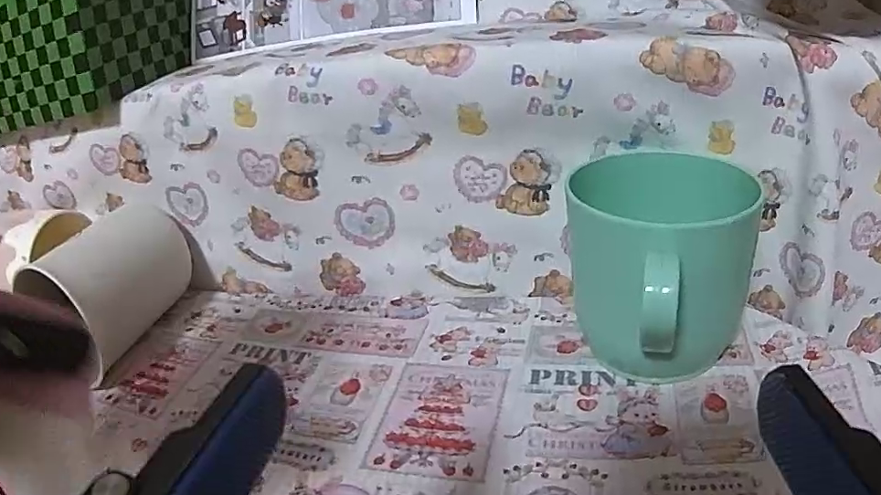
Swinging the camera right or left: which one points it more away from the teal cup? left
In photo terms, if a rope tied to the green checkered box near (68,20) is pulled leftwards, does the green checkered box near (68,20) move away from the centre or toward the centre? away from the centre
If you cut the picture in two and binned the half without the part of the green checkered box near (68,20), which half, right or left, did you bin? right
